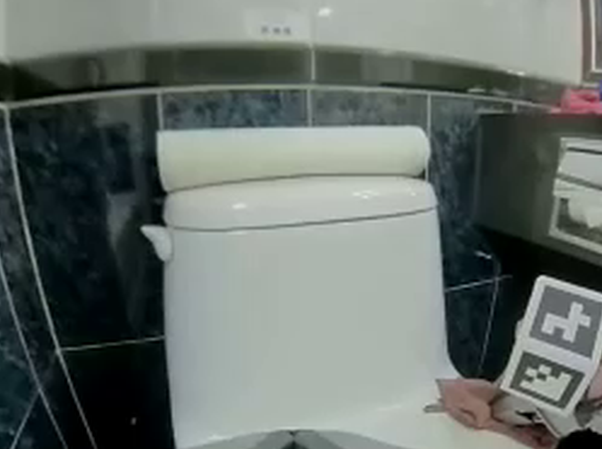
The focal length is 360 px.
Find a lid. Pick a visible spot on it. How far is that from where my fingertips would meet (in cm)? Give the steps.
Where the fingertips would meet: pixel (317, 416), depth ≈ 11.0 cm
Lid: pixel (313, 199), depth ≈ 40.1 cm
Forward = object depth - fingertip depth = 40.1 - 11.0 = 29.1 cm
Right of the fingertips ≈ 1.5 cm
Down from the fingertips ≈ -10.8 cm
Straight-line distance = √(forward² + right² + down²) = √(29.1² + 1.5² + (-10.8)²) = 31.1 cm
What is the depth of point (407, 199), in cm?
44.2
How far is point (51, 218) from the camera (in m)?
0.50
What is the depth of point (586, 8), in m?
0.64
